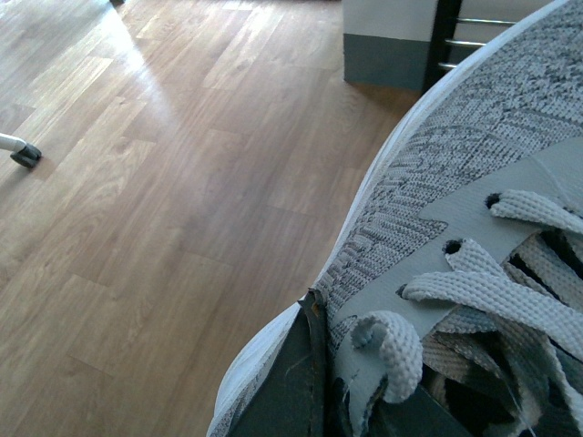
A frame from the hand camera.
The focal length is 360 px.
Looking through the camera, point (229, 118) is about 83 cm away.
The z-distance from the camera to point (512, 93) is 10 cm.
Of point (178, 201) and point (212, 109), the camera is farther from point (212, 109).
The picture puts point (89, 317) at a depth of 63 cm.
